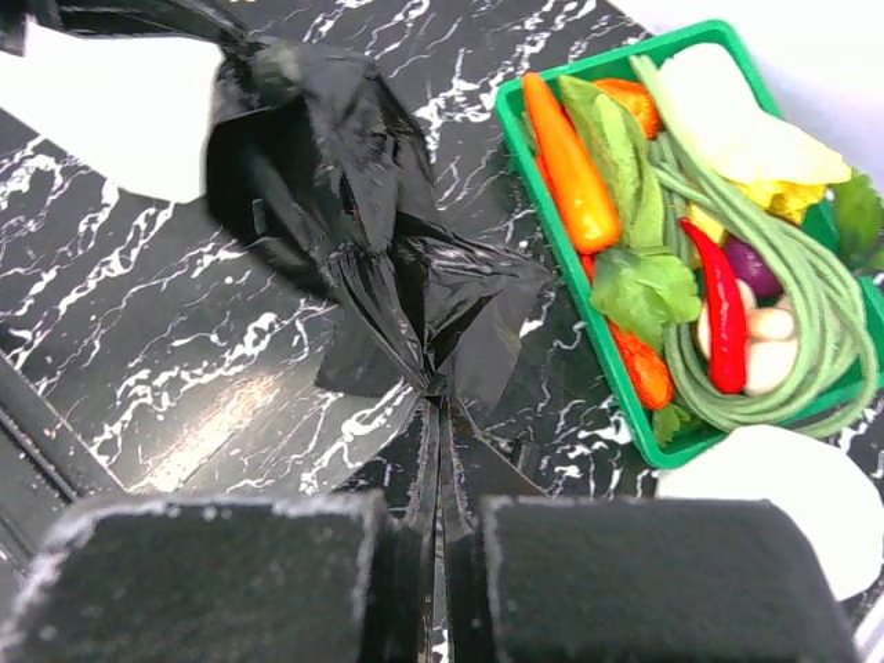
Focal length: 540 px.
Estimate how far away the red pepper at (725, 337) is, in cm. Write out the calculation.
Real size ≈ 13.7 cm
Endpoints: (706, 236), (736, 393)
Size in pixels = √((736 - 706)² + (393 - 236)²) = 160 px
Distance from the camera = focal length × real size / size in pixels = 540 × 13.7 / 160 = 46.2 cm
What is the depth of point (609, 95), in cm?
47.1
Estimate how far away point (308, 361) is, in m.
0.507
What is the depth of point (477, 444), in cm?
10.6
